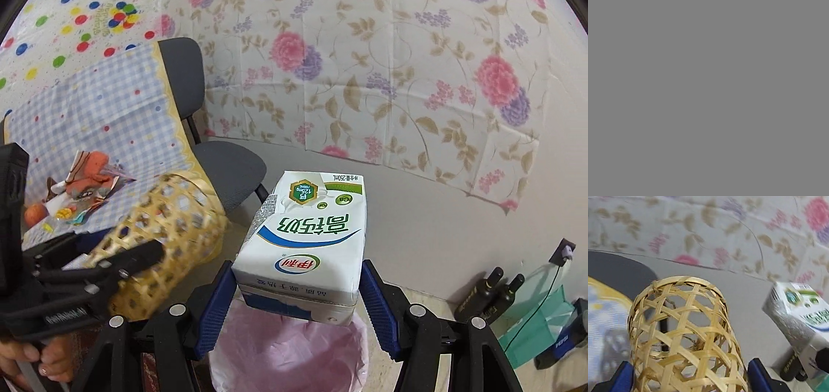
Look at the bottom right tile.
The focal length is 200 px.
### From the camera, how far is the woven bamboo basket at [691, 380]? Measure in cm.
8.4

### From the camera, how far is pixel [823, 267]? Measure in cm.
60.4

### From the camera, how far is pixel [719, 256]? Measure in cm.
59.0

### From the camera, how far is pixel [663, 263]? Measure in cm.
59.3

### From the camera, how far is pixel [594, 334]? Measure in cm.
19.9

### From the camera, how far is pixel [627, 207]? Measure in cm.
50.2

